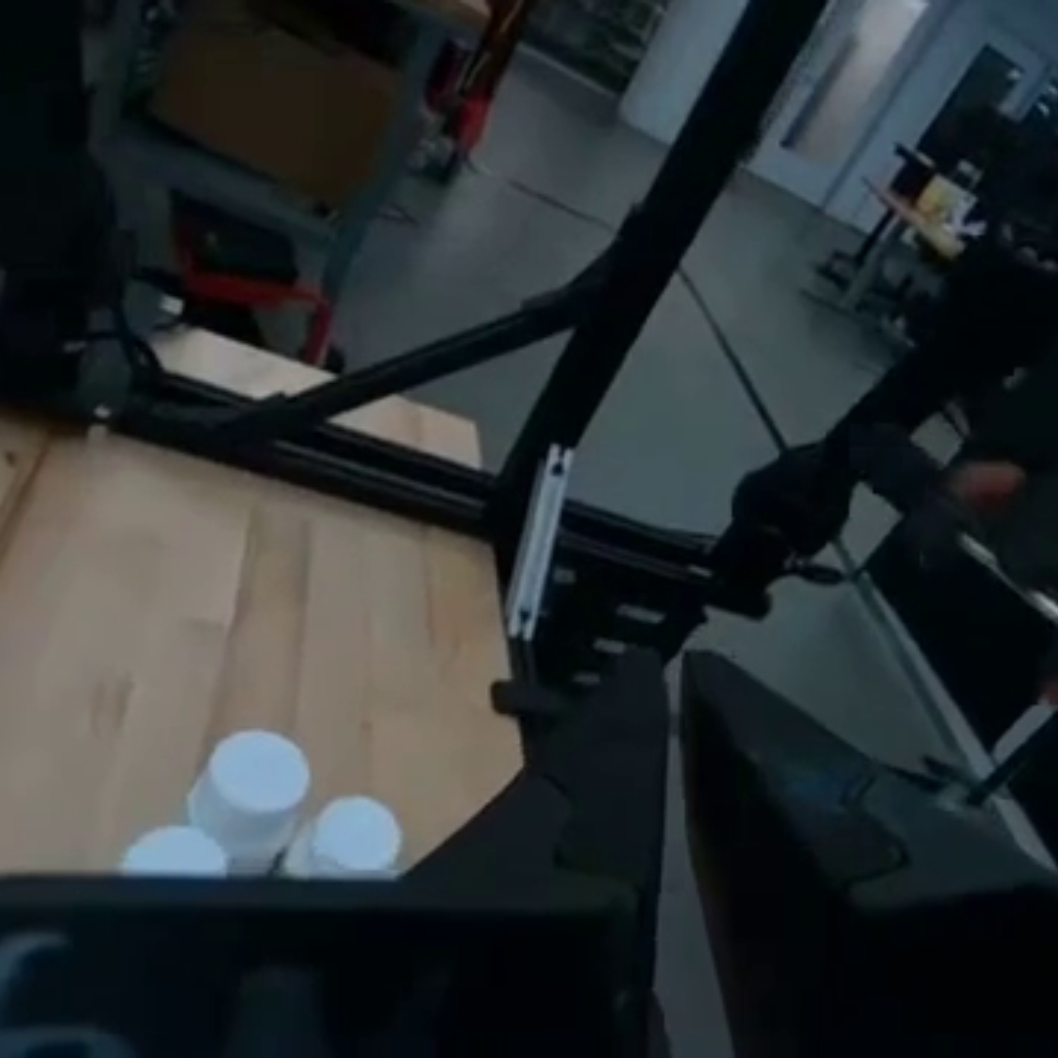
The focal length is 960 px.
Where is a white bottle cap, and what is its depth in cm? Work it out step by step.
Location: (168, 850)
Opposite edges: (128, 849), (225, 852)
Span in the image = √((225 − 128)² + (852 − 849)²) = 97 px
Physical span ≈ 3.6 cm
Depth = focal length × physical span ÷ span in the image = 960 × 3.6 ÷ 97 = 35.6 cm
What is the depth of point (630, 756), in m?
0.077
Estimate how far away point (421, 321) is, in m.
3.230
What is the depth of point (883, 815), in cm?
6.7
